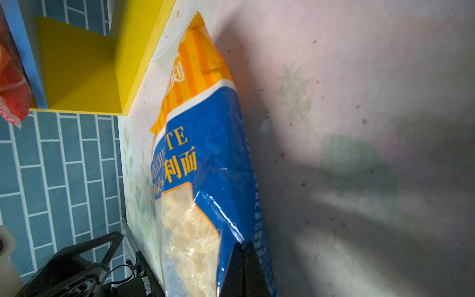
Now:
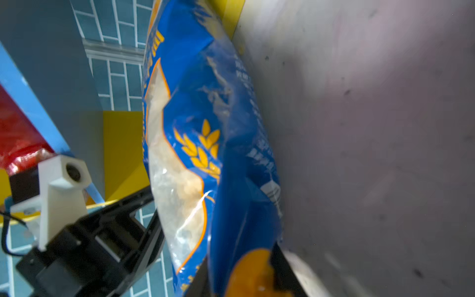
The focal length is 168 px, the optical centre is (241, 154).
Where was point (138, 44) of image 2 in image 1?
out of view
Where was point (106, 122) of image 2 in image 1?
[42, 29]
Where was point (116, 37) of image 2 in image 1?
out of view
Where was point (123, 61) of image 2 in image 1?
out of view
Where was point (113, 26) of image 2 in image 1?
out of view
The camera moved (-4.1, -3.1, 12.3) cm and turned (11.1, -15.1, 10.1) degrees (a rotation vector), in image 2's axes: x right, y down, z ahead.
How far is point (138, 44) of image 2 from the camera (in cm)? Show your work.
Match in image 1: out of view, so can't triangulate
Estimated depth ≈ 50.5 cm
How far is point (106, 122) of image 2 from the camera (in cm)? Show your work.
Match in image 1: (42, 29)
Lens distortion: small, but non-square pixels can throw off triangulation
Estimated depth ≈ 35.9 cm
